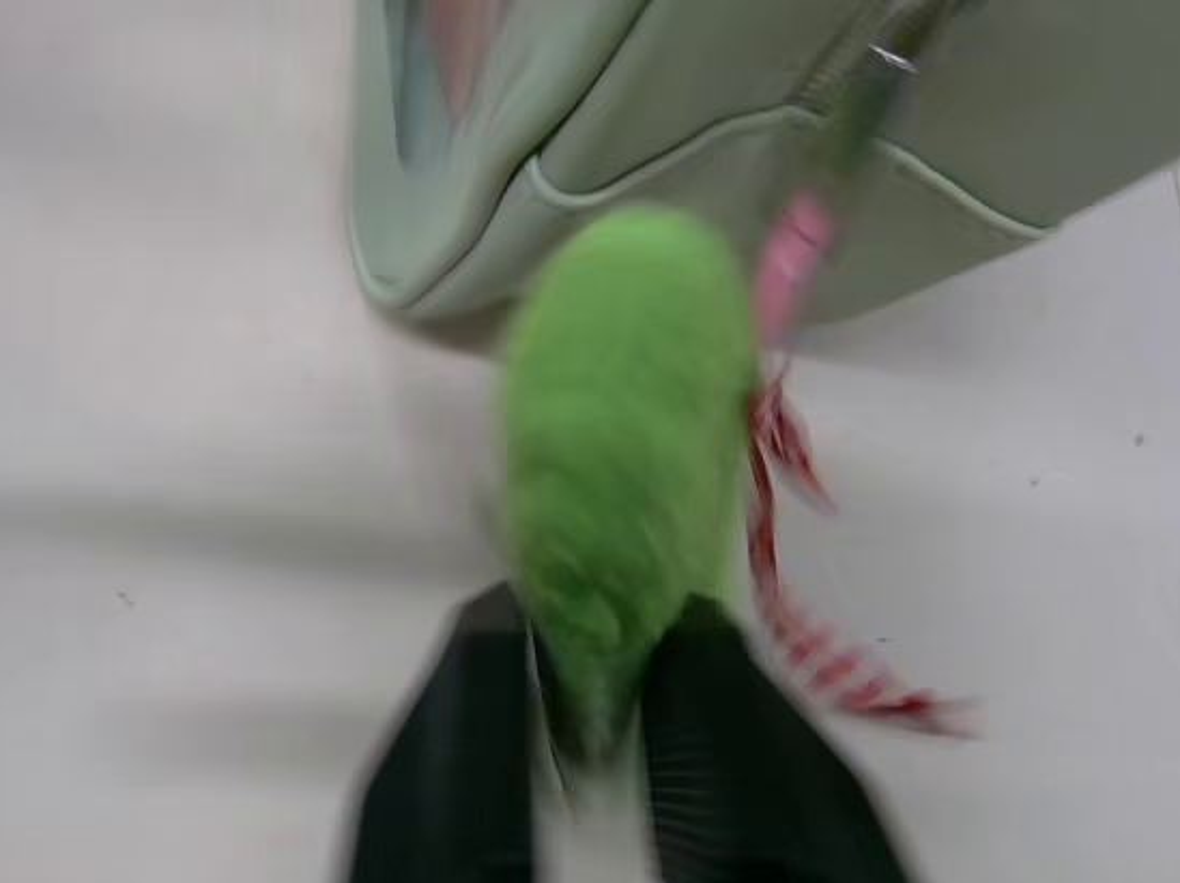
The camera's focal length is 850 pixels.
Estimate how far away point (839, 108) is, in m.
0.104
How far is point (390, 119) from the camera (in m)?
0.167
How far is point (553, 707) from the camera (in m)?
0.084
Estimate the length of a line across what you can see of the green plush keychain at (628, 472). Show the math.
Physical span ≈ 5.6 cm
Edge pixels: (628, 209), (628, 720)
Span in the image = 720 − 209 = 511 px
